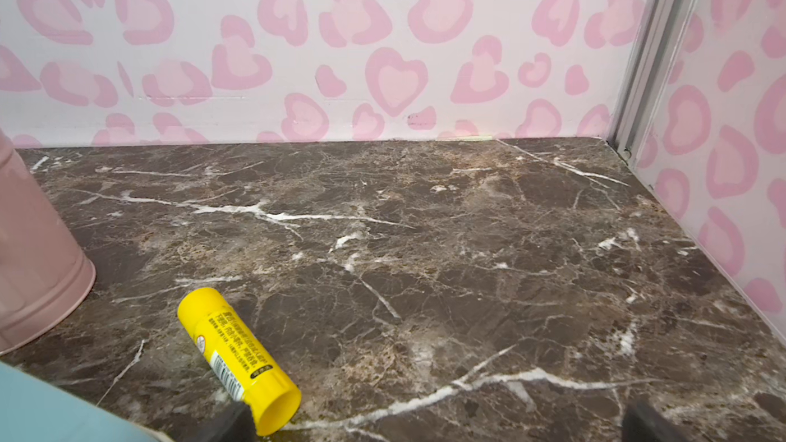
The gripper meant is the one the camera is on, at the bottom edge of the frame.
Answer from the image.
Query: Report the horizontal and vertical correction that brings the gripper in line with the grey-blue stapler. Measure in centimetres. Round it.
Result: left: 16 centimeters, then down: 5 centimeters
Query: fingertips to the yellow glue stick under 28 centimeters? Yes or no?
Result: yes
Query: Along the gripper's pointing direction, would the grey-blue stapler lie beyond a 1 centimeter advance? Yes or no?
Result: yes
